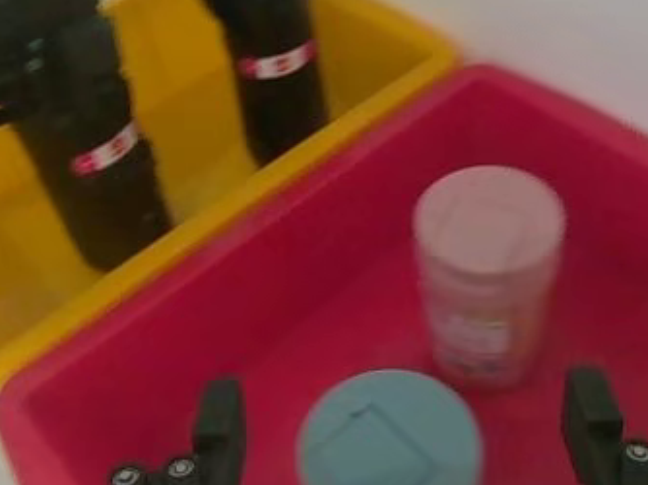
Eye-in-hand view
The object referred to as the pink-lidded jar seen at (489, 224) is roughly 3.4 inches long.
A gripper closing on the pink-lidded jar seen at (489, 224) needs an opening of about 1.8 inches.
